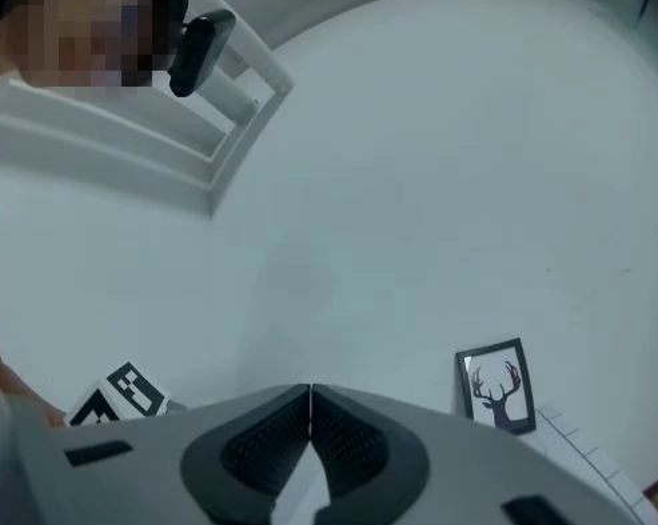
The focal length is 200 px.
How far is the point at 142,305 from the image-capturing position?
0.447 meters

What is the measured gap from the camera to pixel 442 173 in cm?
43.7

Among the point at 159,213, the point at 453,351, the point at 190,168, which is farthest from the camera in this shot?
the point at 190,168

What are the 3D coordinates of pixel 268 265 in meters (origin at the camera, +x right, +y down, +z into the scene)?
(-0.186, 0.009, 0.609)

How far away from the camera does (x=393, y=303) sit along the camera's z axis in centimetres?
44.9

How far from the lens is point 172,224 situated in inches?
24.00

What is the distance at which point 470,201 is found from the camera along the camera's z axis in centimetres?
40.4

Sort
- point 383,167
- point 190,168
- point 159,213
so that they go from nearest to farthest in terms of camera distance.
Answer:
point 383,167 → point 159,213 → point 190,168

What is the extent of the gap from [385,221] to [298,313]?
0.333m

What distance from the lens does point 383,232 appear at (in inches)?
18.93

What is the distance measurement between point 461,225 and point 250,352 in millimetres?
697

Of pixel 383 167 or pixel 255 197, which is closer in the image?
pixel 383 167

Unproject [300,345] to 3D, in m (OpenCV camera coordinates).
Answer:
(-0.076, 0.232, 0.527)

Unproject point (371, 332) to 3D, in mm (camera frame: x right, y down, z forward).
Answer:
(104, 165, 459)

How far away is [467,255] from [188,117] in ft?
3.567

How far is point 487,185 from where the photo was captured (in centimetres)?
38.9

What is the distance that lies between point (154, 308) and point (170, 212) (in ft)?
1.170

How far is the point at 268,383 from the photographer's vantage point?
1.807 ft

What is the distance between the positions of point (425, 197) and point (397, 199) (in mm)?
66

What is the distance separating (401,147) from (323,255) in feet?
1.148

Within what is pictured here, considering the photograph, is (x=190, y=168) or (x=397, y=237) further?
(x=190, y=168)

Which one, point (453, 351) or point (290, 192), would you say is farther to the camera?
point (290, 192)

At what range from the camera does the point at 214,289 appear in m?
0.699
